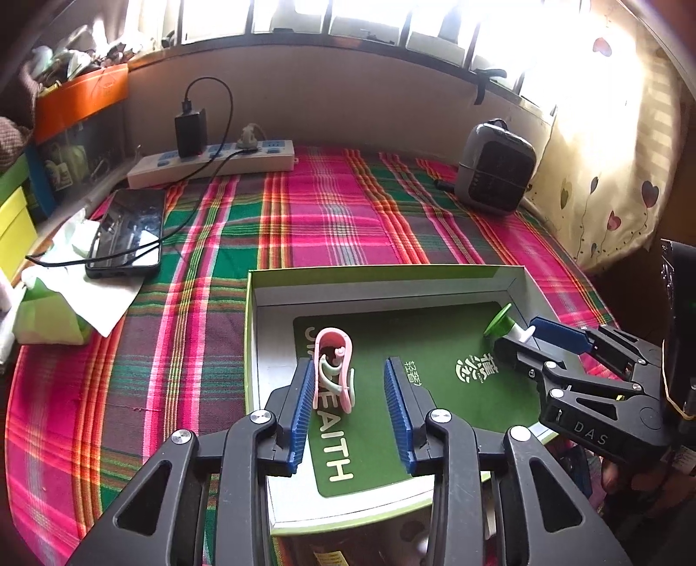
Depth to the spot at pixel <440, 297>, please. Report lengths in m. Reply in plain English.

The spot at pixel <440, 297> is at a depth of 0.215 m.

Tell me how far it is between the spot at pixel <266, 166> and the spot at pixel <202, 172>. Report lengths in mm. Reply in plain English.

Measured point to point, the spot at pixel <266, 166> and the spot at pixel <202, 172> are 93 mm apart.

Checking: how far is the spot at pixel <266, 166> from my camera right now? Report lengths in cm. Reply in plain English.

The spot at pixel <266, 166> sits 32.5 cm from the camera.

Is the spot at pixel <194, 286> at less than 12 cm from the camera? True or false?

False

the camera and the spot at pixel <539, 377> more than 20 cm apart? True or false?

False

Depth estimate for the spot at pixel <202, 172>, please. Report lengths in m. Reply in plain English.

The spot at pixel <202, 172> lies at roughly 0.301 m from the camera.

